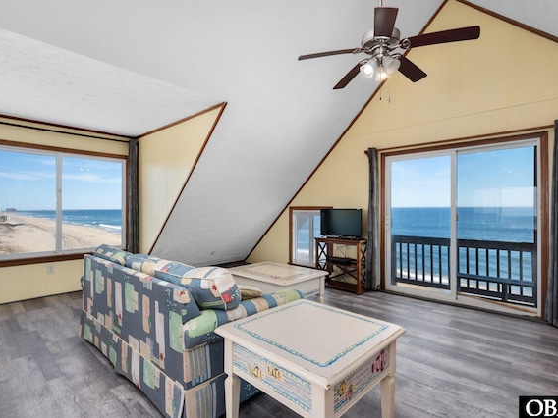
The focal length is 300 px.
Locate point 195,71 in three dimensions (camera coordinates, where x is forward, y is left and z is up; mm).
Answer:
(2923, 806, 1340)

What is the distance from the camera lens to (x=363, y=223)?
477cm

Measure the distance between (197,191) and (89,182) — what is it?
98.0 inches

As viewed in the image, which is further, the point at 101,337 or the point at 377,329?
the point at 101,337

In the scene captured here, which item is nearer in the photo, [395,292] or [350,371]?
[350,371]

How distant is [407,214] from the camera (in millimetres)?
4534

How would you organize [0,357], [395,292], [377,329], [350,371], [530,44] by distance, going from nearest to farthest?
[350,371] < [377,329] < [0,357] < [530,44] < [395,292]

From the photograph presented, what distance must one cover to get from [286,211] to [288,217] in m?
0.13

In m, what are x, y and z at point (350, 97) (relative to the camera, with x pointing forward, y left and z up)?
(4.42, -1.04, 1.63)

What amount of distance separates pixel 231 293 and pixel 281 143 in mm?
3112

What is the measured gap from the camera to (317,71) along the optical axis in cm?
365

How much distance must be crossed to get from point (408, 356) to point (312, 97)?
3166mm

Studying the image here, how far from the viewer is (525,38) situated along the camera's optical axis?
3412mm

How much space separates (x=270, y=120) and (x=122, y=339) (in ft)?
9.74

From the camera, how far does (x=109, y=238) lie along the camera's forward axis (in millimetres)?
6339

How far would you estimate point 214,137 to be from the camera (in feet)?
12.4

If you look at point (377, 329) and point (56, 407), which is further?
point (56, 407)

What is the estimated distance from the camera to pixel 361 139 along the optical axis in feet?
15.9

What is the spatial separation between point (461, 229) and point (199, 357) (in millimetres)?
3672

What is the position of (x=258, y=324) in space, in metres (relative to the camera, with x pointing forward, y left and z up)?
(1.59, 0.11, -0.61)

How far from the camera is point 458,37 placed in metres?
2.04

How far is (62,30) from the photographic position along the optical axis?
7.14 feet

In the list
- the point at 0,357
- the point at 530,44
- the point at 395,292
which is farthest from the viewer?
the point at 395,292
